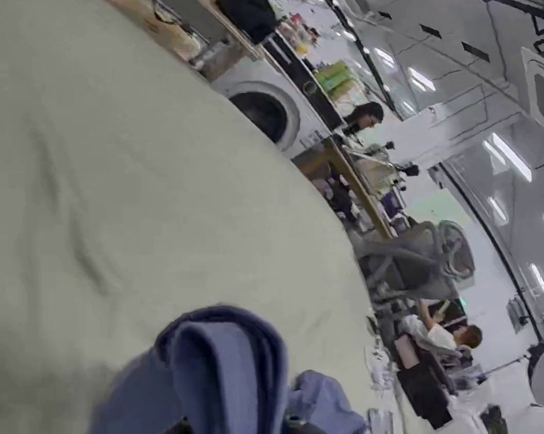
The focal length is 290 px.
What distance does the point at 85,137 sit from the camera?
1.022ft

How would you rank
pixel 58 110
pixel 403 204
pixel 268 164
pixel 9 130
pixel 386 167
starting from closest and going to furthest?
pixel 9 130
pixel 58 110
pixel 268 164
pixel 386 167
pixel 403 204

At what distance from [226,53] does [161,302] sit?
119.6 centimetres

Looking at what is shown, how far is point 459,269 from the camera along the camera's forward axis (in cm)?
133.3

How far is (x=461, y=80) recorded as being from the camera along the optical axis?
5.912 metres

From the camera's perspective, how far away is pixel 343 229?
4.774ft

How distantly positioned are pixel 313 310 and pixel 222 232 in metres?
0.297

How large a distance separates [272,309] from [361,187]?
53.24 inches

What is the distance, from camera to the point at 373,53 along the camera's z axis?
759.9 centimetres

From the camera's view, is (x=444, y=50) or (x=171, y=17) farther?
(x=444, y=50)

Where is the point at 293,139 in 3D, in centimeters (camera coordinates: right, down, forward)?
(11.5, -39.7, 148.4)

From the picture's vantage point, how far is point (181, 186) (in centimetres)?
43.9

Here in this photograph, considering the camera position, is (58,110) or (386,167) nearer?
(58,110)

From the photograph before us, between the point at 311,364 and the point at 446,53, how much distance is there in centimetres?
870.8

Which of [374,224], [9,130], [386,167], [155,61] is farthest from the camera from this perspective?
[374,224]

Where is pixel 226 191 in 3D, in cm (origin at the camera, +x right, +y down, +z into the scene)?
(-8.6, -4.9, 55.7)

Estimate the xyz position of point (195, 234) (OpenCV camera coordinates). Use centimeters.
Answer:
(-10.7, 2.2, 40.4)

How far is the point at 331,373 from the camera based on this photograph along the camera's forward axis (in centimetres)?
55.8

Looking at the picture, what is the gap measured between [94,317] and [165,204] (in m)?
0.197

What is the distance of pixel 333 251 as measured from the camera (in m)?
1.042

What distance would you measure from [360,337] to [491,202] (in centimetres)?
806.9

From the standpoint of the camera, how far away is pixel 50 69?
0.308 metres

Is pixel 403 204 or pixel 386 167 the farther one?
pixel 403 204
